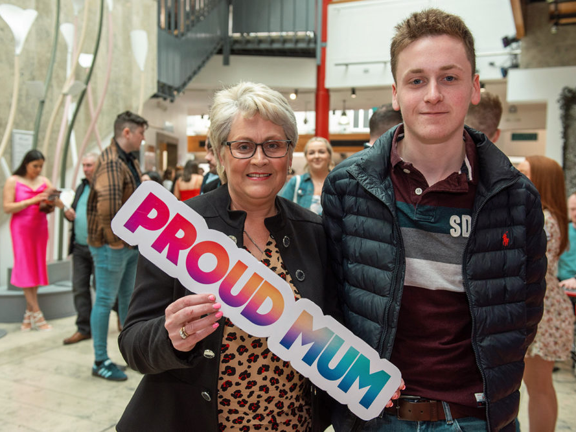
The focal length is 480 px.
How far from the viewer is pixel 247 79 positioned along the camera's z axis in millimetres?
13059

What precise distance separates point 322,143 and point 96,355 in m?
2.39

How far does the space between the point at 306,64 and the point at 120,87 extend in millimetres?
5912

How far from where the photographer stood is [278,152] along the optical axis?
126 centimetres

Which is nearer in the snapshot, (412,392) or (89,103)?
(412,392)

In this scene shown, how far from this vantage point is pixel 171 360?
1098 millimetres

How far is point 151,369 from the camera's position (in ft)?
3.86

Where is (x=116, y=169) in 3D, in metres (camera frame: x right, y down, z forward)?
(-1.19, -0.33, 3.32)

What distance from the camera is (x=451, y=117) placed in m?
1.16

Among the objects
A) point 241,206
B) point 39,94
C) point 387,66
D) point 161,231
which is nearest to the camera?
point 161,231

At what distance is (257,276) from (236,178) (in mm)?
282

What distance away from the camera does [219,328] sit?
119 cm

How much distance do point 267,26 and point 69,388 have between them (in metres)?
11.3

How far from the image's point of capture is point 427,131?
1.16 m

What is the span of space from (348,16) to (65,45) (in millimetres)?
6813

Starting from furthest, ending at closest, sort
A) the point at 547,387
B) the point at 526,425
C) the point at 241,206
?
the point at 526,425, the point at 547,387, the point at 241,206

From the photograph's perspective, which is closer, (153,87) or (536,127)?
(153,87)

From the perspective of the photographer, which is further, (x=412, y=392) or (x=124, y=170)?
(x=124, y=170)

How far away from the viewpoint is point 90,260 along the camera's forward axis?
4.28 meters

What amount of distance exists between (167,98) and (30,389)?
9916 millimetres

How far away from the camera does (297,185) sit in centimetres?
386

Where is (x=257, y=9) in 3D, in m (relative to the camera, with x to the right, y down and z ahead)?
(-0.81, -5.47, 12.62)

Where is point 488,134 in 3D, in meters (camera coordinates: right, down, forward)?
(0.97, -0.39, 2.30)
